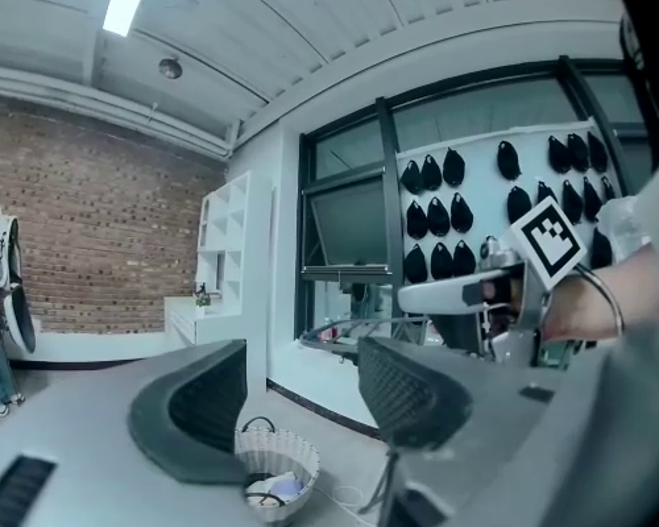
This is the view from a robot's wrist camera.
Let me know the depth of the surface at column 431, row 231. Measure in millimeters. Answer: 1308 millimeters
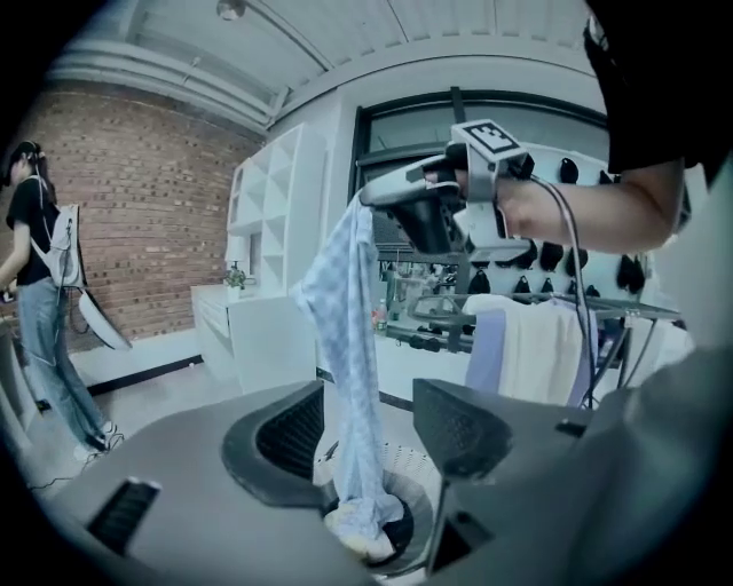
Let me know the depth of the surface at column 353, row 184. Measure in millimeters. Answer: 1320 millimeters
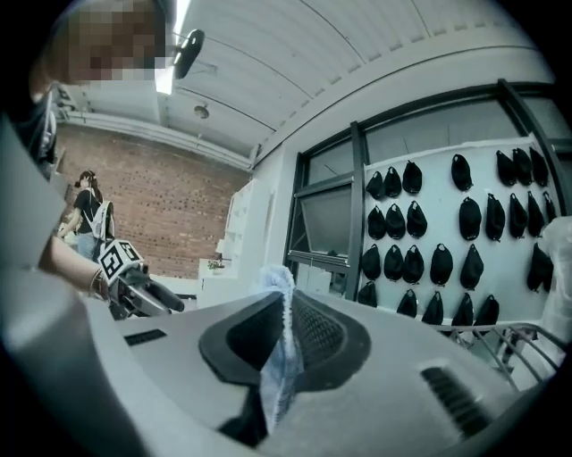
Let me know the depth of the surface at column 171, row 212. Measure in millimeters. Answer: 1749 millimeters
